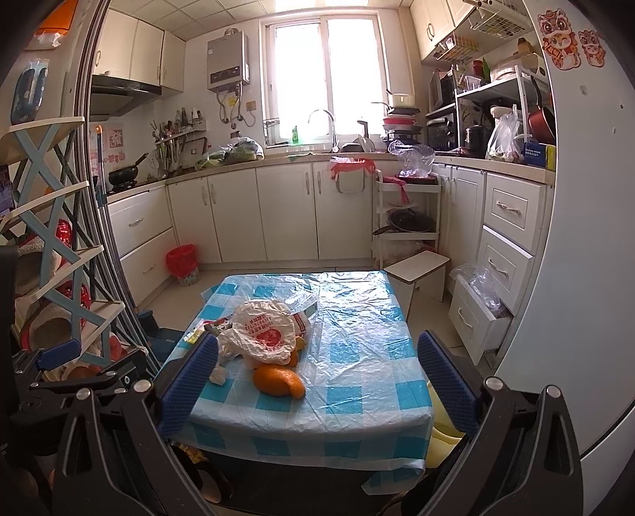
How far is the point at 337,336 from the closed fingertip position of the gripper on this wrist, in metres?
0.372

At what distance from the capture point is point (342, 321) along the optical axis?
1.725 feet

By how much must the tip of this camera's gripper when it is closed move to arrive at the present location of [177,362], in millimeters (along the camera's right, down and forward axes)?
(-59, 3, -46)

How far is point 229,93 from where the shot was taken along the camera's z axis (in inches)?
64.04

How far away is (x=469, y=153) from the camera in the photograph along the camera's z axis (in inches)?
39.46

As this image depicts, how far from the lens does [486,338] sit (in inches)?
26.38

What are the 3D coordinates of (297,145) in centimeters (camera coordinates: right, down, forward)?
(-16.6, -100.6, 184.8)

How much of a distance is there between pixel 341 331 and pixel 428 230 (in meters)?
1.069

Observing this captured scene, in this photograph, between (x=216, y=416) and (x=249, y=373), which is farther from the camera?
(x=249, y=373)

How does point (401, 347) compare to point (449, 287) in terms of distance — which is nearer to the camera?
point (401, 347)

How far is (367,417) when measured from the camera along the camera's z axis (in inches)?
11.86

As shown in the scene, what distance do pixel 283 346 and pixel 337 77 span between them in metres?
2.147

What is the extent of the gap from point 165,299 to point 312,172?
130.2cm

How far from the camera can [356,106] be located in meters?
1.695

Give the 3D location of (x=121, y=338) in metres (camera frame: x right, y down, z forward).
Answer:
(-0.616, 0.227, 0.560)

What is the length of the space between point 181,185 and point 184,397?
1.827 meters

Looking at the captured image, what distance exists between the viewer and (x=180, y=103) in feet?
5.441

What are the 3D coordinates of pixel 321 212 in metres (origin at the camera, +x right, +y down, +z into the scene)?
(0.027, -0.347, 1.538)

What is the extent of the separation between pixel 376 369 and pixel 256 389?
20.6 centimetres

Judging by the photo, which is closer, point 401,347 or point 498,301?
point 401,347

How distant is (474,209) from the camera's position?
2.857 ft

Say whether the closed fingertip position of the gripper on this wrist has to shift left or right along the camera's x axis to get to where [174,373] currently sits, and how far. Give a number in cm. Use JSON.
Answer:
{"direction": "left", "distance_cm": 5.7}

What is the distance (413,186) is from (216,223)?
1.316 meters

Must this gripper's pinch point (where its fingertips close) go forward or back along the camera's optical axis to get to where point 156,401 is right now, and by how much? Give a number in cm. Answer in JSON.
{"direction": "back", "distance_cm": 6.7}

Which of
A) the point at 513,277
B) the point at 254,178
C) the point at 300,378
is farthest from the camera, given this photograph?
the point at 254,178

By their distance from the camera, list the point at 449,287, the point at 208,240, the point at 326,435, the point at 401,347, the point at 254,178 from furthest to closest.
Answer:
the point at 208,240, the point at 254,178, the point at 449,287, the point at 401,347, the point at 326,435

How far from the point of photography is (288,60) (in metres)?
1.597
